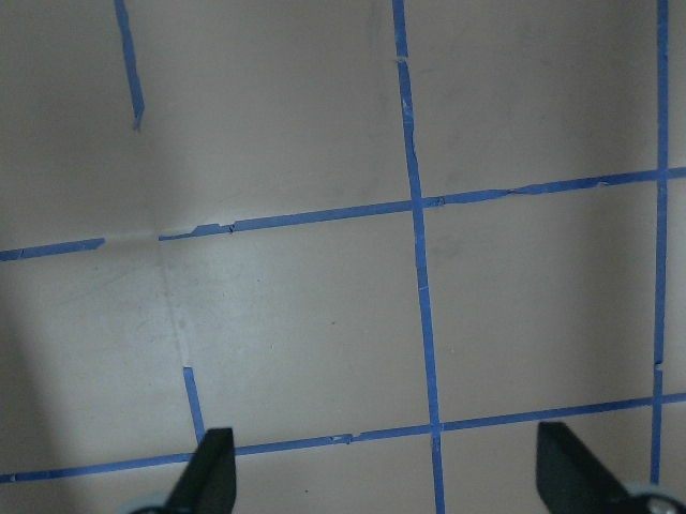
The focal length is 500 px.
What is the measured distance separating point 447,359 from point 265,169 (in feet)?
0.869

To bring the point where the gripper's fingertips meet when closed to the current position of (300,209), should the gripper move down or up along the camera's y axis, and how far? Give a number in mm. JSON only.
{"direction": "up", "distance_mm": 105}

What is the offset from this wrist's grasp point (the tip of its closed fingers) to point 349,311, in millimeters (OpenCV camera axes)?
(-7, -5, 340)

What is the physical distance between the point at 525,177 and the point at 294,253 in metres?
0.233

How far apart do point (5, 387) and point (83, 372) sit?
0.083 meters

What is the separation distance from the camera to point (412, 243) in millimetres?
486

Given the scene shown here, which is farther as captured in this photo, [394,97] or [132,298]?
[132,298]

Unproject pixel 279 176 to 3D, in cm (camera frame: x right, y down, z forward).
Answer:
(-6.1, -7.8, 46.7)

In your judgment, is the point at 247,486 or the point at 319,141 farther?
the point at 247,486

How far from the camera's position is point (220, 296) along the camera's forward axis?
19.41 inches

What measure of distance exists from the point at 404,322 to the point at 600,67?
29.9 centimetres

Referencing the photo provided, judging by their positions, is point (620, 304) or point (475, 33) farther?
point (620, 304)

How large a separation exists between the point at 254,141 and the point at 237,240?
95mm

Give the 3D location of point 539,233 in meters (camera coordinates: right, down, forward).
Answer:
(0.191, -0.024, 0.487)

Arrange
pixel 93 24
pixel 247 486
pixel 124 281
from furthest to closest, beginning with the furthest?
pixel 247 486, pixel 124 281, pixel 93 24

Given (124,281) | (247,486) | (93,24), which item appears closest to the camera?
(93,24)

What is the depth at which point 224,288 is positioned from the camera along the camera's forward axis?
49.2 centimetres

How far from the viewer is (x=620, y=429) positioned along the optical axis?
21.23 inches

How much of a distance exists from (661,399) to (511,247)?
0.244 metres

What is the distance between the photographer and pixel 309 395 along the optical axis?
0.520 metres

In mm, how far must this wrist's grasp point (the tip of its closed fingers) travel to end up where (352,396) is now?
372

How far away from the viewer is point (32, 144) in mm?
455

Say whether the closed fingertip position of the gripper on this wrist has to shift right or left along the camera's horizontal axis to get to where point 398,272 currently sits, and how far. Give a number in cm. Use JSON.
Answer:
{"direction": "right", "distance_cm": 4.1}

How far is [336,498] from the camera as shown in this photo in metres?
0.547

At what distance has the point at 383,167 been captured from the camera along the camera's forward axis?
0.468 m

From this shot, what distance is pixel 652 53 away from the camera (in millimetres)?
449

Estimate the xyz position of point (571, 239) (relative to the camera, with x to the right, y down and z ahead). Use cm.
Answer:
(22.3, -1.9, 48.9)
